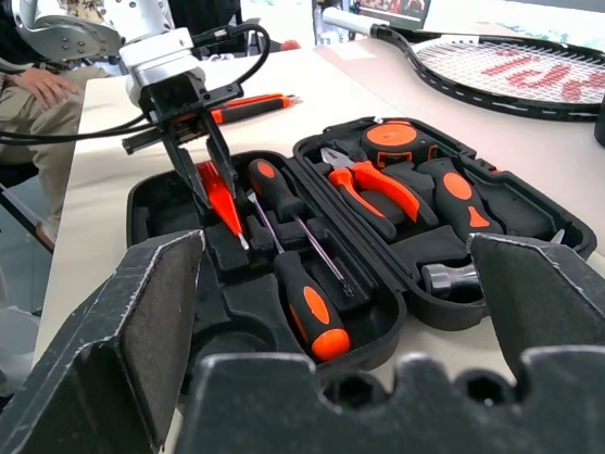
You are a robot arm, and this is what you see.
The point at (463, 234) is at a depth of 29 centimetres.
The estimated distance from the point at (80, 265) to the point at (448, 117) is 43 centimetres.
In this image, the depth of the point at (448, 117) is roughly 52 centimetres.
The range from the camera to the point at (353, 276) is 28 centimetres.
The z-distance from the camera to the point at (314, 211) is 32 centimetres.
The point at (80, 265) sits 34 centimetres from the camera.
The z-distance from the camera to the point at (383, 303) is 25 centimetres.
